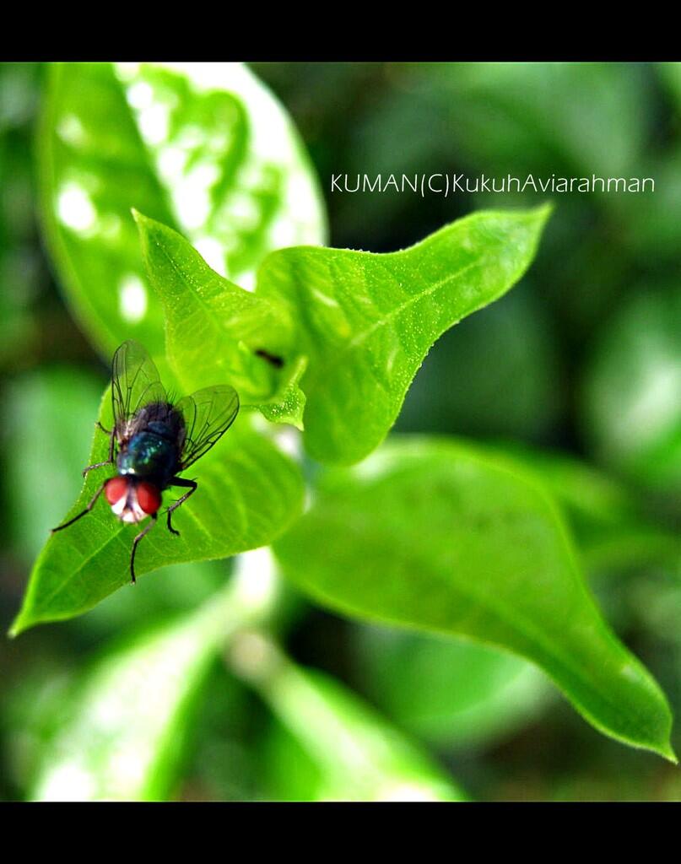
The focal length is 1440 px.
Depth-wise, pixel (181, 92) exceeds pixel (361, 264) by 3.5 cm.
Looking through the camera, the fly is about 7.6 cm away.
The distance between the lens and the green leaf at (472, 573) is 8.3 cm.
The distance between the lens and pixel (364, 505) is 9.2 cm.
Along the camera's viewing axis, pixel (341, 428) is 7.5 cm out.
Measured point to point, the green leaf at (472, 573) and pixel (341, 428) are 1.4 cm apart.
